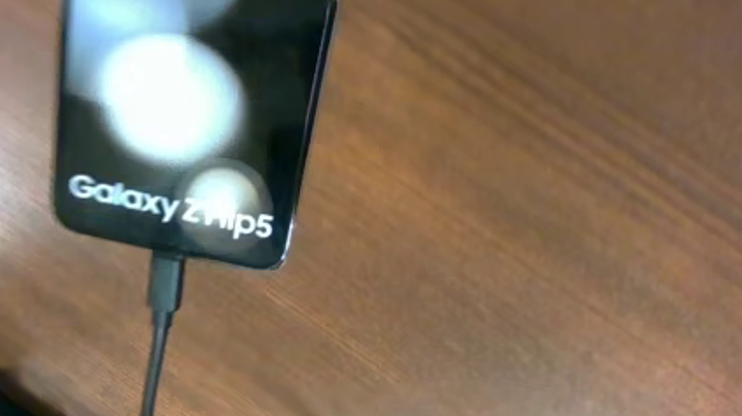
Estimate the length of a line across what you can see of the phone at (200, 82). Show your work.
True size ≈ 6.8 cm
Edges: (63, 57), (316, 104)
Size in pixels = √((316 − 63)² + (104 − 57)²) = 257 px
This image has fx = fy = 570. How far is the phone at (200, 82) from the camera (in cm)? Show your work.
Depth = focal length × true size ÷ size in pixels = 570 × 6.8 ÷ 257 = 15.1 cm
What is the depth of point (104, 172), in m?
0.159
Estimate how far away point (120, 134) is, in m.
0.155
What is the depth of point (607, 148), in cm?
33.4
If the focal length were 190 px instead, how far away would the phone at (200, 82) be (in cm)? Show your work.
Depth = focal length × true size ÷ size in pixels = 190 × 6.8 ÷ 257 = 5.0 cm
